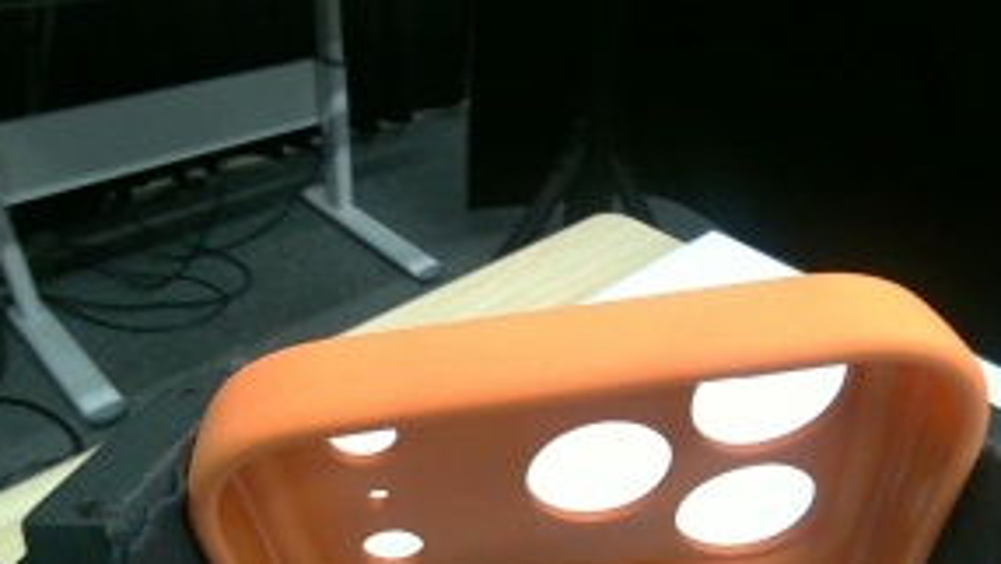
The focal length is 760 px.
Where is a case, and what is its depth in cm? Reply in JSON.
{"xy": [593, 534], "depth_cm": 8.8}
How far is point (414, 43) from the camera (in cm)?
222.0
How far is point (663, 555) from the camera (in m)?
0.090
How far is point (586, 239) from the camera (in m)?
0.617
